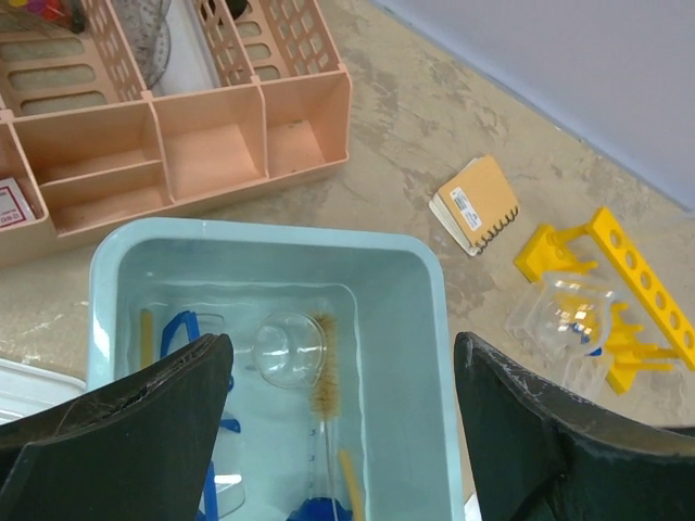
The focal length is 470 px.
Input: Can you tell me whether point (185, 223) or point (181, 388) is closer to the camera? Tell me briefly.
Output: Should be point (181, 388).
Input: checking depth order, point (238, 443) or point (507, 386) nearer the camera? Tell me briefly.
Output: I'd say point (507, 386).
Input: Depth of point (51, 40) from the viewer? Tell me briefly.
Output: I'd say 37.8 cm.
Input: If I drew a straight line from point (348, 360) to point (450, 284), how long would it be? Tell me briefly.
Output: Estimated: 16.8 cm.
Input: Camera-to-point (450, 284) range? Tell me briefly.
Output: About 50.9 cm.
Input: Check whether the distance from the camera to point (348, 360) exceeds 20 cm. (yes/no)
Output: yes
